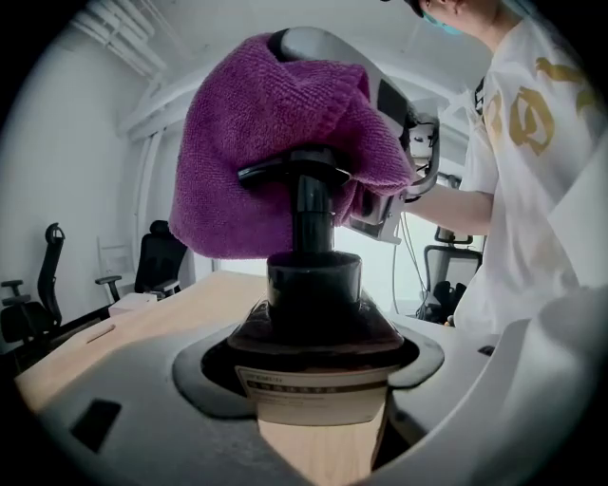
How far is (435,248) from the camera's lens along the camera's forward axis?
95.8 cm

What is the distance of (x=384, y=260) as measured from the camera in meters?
1.190

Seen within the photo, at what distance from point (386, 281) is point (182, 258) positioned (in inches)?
70.53

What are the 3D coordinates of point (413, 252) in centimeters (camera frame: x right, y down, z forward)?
(89.9, 8.5, 108.1)

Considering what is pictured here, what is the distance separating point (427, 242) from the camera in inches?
40.71

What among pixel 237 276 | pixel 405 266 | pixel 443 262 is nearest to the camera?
pixel 237 276

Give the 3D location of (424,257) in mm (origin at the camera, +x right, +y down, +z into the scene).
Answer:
(966, 124, 1021)

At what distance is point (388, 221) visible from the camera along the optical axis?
0.117 metres

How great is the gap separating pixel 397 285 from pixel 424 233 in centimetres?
52.6

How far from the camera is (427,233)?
3.419 ft

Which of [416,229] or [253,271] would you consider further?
[253,271]

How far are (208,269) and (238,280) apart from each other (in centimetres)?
92.6

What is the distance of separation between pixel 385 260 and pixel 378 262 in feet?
0.210

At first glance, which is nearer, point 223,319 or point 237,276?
point 223,319

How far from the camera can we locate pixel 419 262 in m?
1.064

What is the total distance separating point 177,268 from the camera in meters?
0.925

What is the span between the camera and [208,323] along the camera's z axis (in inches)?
13.05
